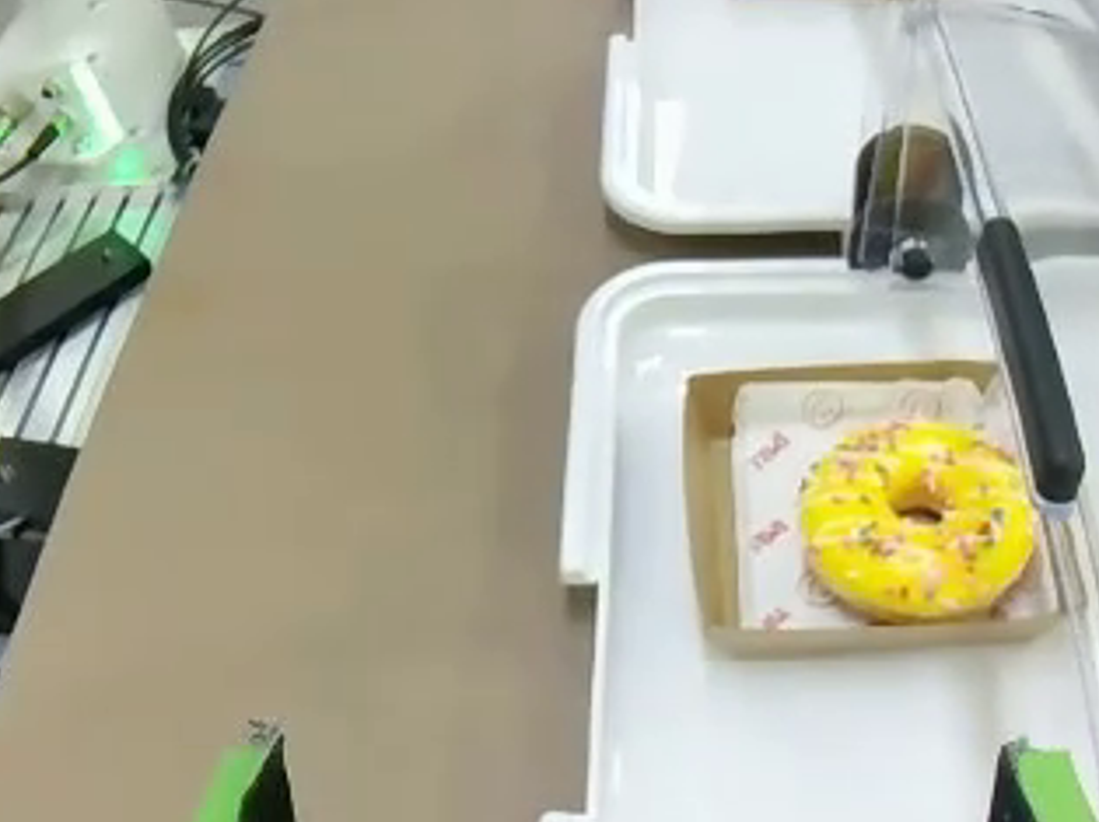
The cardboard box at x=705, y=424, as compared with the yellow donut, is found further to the left in the image.
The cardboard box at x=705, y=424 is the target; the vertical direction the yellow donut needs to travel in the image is up.
